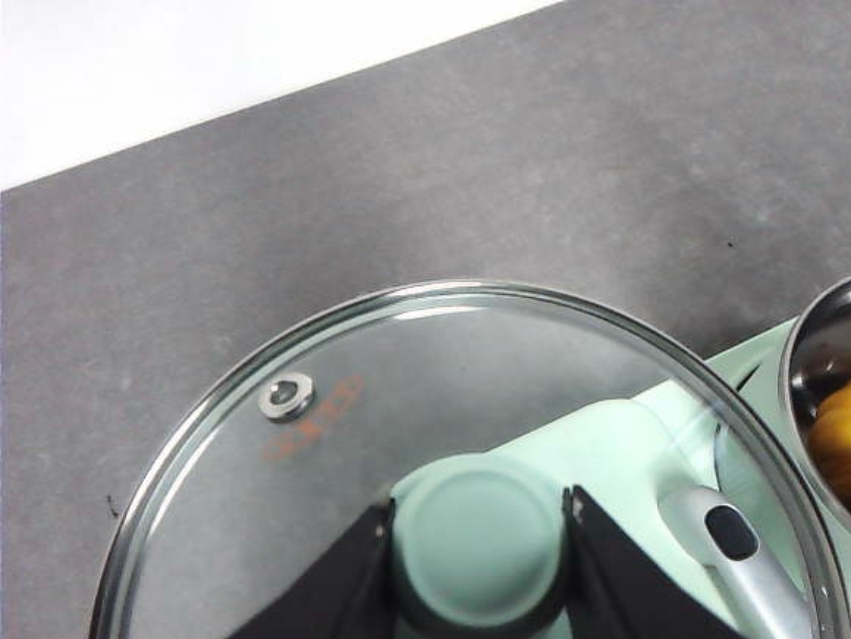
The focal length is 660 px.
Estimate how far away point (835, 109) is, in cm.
56.1
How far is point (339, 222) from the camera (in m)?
0.503
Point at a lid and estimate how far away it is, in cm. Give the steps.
Position in the image: (245, 491)
Opposite edges: (137, 492), (804, 492)
Size in pixels = 804 − 137 = 667 px
True size ≈ 15.6 cm
Depth = focal length × true size ÷ size in pixels = 660 × 15.6 ÷ 667 = 15.4 cm
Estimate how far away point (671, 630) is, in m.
0.076
